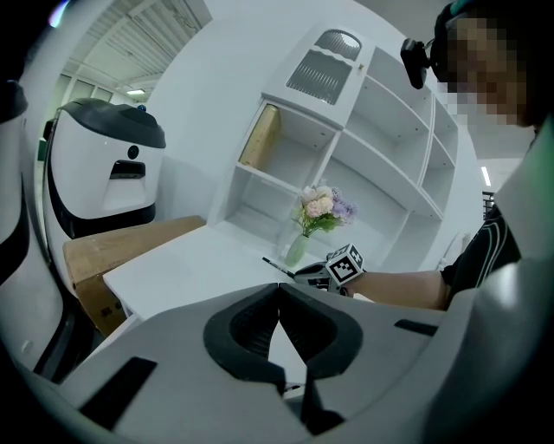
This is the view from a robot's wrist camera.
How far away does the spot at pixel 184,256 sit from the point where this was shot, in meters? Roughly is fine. 0.27 m
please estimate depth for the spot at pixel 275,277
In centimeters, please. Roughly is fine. 37 cm
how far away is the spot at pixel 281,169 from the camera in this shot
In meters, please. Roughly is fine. 0.63 m
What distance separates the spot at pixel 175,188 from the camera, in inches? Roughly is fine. 28 in
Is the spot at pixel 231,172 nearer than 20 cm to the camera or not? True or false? false
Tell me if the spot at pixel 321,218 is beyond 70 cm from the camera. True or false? false
